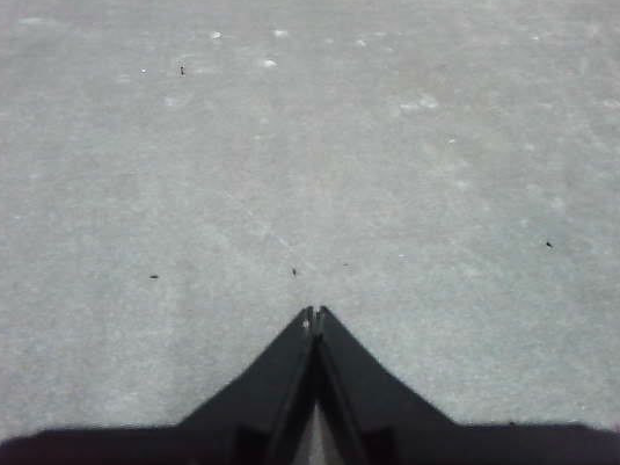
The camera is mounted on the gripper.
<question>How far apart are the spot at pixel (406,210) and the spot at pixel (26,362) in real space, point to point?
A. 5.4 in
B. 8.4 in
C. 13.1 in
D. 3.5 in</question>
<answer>B</answer>
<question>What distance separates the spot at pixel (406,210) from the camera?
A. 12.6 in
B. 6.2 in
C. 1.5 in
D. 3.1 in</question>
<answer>A</answer>
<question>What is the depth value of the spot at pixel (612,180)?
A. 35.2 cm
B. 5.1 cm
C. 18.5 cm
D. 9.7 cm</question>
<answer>A</answer>
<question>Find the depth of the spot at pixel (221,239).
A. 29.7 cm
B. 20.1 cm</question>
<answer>A</answer>
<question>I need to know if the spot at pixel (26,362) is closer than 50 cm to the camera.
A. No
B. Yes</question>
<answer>B</answer>
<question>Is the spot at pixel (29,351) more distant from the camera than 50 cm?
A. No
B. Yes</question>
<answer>A</answer>
